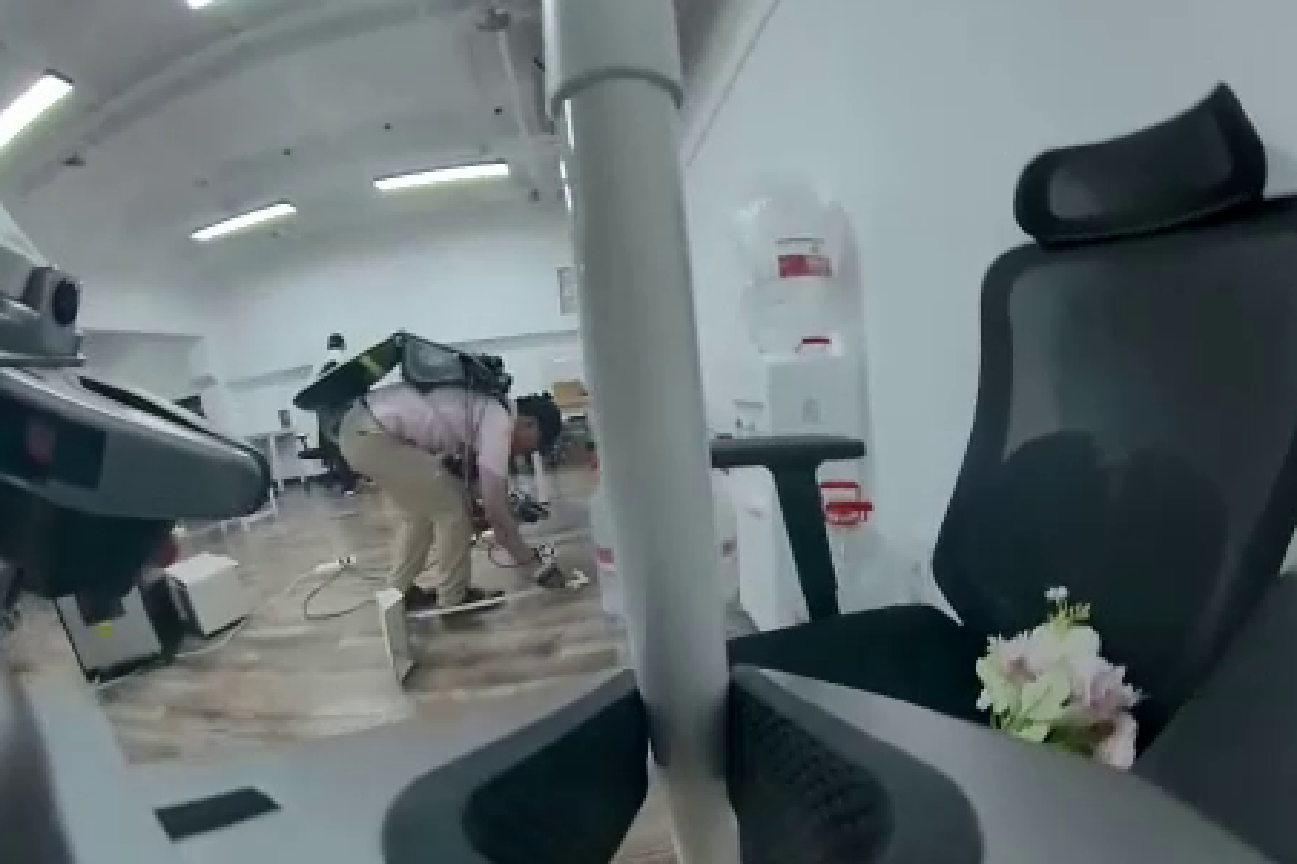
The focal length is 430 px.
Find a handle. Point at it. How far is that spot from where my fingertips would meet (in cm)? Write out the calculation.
Where the fingertips would meet: at (667, 667), depth ≈ 10.7 cm
Handle: at (629, 317), depth ≈ 7.0 cm
Forward = object depth − fingertip depth = 7.0 − 10.7 = -3.7 cm
Right of the fingertips ≈ -0.4 cm
Down from the fingertips ≈ -7.7 cm
Distance = √(forward² + right² + down²) = √((-3.7)² + (-0.4)² + (-7.7)²) = 8.6 cm
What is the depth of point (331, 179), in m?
3.195
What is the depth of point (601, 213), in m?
0.066
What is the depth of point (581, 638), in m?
1.405
